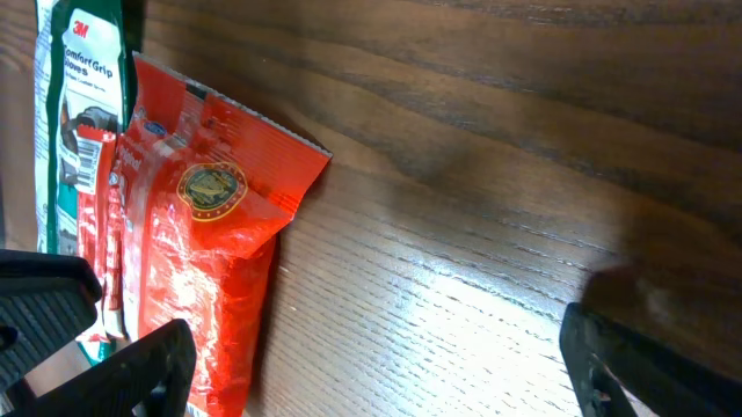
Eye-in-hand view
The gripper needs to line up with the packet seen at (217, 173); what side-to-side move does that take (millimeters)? 60 mm to the left
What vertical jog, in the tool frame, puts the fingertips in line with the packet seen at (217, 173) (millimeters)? 21 mm up
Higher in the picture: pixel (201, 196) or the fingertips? pixel (201, 196)
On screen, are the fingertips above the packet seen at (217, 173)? no
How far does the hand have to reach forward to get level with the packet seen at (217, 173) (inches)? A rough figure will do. 3 in
